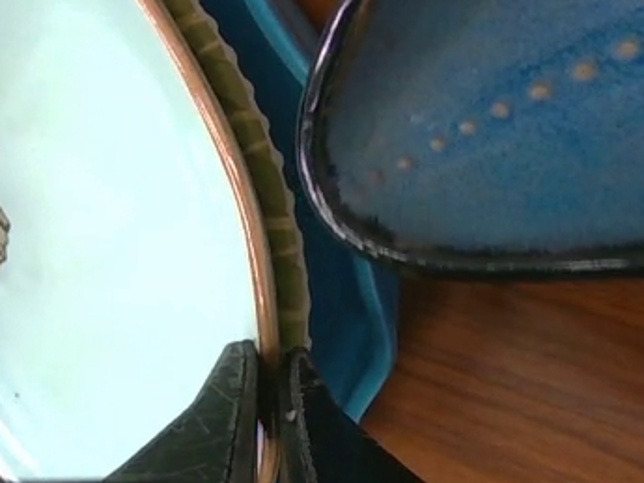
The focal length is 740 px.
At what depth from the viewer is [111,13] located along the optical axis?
0.540 ft

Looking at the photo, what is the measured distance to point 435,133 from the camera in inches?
3.78

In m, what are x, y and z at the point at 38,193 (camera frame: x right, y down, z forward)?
(-0.086, -0.015, 0.217)

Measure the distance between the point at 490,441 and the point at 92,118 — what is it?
0.435 feet

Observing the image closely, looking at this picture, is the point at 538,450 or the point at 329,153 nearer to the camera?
the point at 329,153

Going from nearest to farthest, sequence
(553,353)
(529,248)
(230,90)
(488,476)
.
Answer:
(529,248), (230,90), (553,353), (488,476)

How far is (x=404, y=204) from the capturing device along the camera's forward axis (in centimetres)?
9.6

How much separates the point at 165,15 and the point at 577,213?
0.272 feet

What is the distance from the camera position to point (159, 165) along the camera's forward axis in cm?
18.1

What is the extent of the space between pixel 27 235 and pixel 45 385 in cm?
5.2

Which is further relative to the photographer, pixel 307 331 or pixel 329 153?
pixel 307 331

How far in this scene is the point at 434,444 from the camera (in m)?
0.199

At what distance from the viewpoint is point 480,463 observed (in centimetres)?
19.2

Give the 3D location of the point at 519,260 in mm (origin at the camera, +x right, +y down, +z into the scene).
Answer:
(23, 2, 88)

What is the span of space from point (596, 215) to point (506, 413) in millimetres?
106

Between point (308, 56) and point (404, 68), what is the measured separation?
0.205 feet

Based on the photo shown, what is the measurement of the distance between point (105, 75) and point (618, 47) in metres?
0.125

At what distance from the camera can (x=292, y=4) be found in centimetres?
16.5

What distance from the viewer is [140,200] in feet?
0.625

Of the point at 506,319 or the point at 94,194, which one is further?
the point at 94,194

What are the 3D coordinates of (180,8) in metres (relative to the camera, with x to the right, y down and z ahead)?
(-0.027, -0.044, 0.137)

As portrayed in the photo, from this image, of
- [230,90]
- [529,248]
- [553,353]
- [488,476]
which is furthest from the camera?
[488,476]

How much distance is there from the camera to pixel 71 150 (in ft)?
0.662
